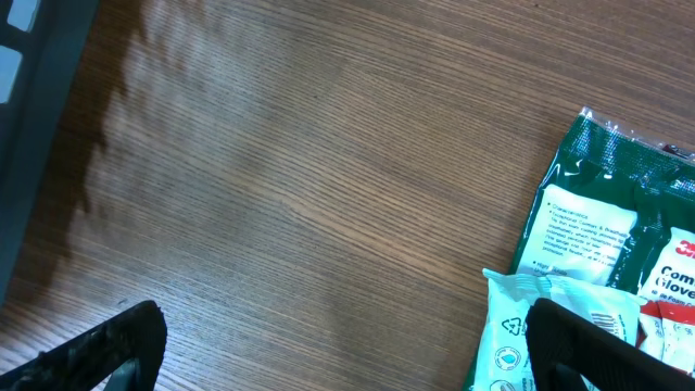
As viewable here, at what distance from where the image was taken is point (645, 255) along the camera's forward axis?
0.197 meters

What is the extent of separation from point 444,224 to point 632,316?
0.108 m

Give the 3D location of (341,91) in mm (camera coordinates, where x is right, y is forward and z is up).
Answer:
(-4, 213, 63)

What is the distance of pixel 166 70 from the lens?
0.712 ft

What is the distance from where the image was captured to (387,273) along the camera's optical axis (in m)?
0.214

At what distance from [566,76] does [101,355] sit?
24.7 cm

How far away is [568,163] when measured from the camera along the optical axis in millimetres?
204

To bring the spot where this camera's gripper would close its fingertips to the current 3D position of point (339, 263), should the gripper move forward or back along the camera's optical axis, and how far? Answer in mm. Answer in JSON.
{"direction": "forward", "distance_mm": 120}

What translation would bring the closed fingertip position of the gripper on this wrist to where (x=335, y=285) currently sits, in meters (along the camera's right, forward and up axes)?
(-0.008, 0.121, -0.020)

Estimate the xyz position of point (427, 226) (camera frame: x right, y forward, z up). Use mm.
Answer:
(47, 213, -18)

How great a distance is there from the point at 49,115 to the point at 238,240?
0.464 feet

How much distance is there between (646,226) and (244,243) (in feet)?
0.769

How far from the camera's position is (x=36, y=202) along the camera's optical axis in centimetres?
22.3

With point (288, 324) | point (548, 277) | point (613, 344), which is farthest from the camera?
point (288, 324)

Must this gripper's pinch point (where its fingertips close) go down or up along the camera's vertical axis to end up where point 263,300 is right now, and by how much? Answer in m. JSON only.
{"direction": "down", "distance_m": 0.031}

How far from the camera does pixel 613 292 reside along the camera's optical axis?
188 millimetres

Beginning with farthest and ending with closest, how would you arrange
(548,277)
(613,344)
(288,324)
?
(288,324)
(548,277)
(613,344)

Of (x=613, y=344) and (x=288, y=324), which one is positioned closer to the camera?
(x=613, y=344)

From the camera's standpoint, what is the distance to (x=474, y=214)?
0.693 ft

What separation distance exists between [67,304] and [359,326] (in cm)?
18.7

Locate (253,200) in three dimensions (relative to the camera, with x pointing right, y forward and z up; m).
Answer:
(-0.059, 0.217, -0.002)

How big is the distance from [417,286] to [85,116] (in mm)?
233

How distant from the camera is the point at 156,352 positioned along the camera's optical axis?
0.084 metres

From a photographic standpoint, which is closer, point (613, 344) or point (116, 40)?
point (613, 344)

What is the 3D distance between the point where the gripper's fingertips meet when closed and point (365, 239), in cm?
12.0

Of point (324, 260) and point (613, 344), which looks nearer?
point (613, 344)

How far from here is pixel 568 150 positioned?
8.03 inches
